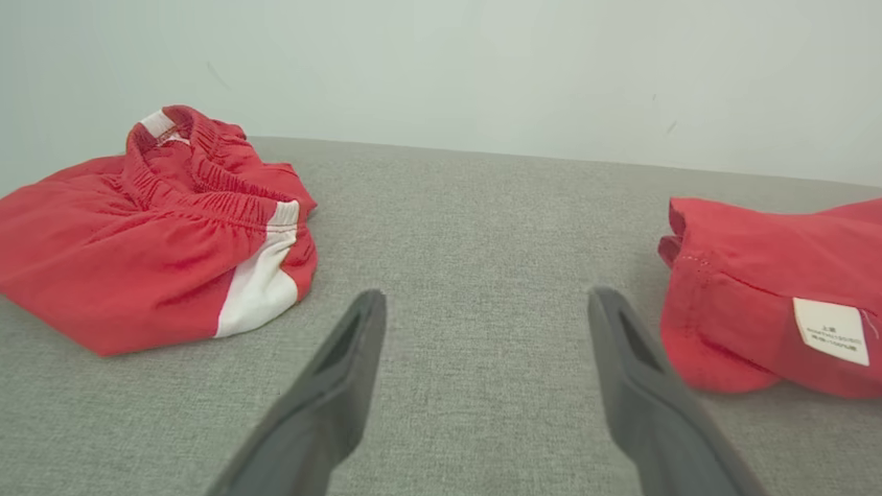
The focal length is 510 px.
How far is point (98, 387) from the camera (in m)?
0.215
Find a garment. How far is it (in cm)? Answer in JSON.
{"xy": [148, 250], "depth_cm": 23.0}
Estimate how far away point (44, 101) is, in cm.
62.0
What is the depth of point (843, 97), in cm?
61.9
